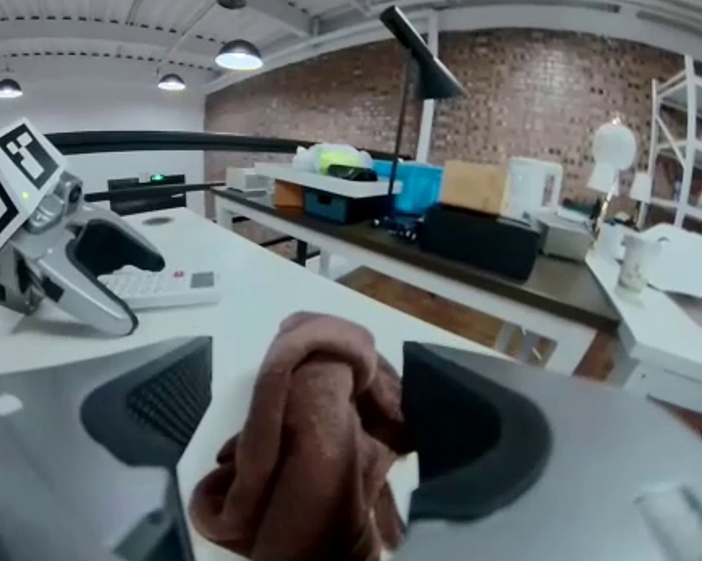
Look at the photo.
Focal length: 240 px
1. is the spot at (295, 0) behind the spot at (287, 227) depth-wise
(Y/N)
Y
2. Distance from camera: which is greater, the spot at (325, 59) or the spot at (104, 249)?
the spot at (325, 59)
3. how far away is the spot at (492, 230) from the camera in this shot
[metres]
0.39 m
